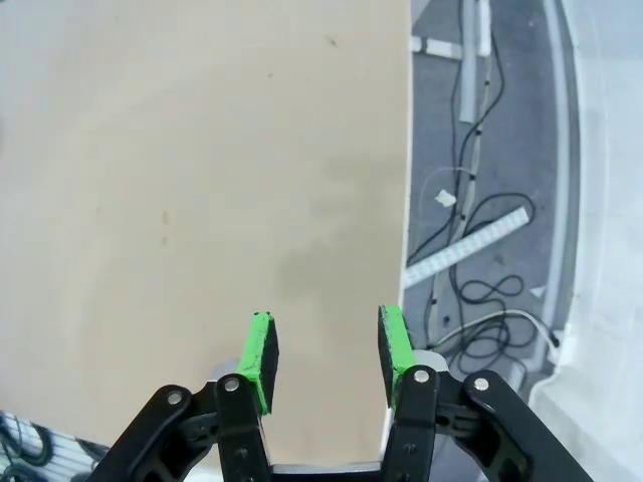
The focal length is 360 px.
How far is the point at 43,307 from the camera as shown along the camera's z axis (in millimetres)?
326

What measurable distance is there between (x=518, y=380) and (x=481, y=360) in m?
0.241

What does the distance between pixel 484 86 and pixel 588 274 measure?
2.704 ft

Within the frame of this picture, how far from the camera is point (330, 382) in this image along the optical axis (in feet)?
1.130

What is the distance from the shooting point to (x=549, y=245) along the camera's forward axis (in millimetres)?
1272

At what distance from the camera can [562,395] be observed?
3.905ft

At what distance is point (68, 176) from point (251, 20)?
24.2cm

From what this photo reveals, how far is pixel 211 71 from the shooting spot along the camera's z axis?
30.2 centimetres

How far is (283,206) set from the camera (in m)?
0.320

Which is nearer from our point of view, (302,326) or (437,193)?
(302,326)

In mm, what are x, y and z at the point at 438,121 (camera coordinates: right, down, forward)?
(416, -456, 1204)

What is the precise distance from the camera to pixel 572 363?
1179 millimetres

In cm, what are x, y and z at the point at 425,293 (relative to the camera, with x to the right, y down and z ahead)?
(37.6, 16.5, 128.4)

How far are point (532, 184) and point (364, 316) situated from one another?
4.042 ft

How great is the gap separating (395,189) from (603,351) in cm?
125.1

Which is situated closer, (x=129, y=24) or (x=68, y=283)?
(x=129, y=24)

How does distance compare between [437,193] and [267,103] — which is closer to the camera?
[267,103]

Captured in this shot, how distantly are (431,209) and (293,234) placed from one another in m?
1.016

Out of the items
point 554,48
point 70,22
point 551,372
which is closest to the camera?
point 70,22

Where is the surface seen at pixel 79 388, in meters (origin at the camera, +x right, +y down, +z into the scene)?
(-0.286, 0.165, 0.340)

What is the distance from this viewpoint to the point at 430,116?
47.34 inches

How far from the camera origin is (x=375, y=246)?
1.075 feet

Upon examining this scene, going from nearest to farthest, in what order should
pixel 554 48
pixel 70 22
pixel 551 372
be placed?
pixel 70 22 → pixel 554 48 → pixel 551 372
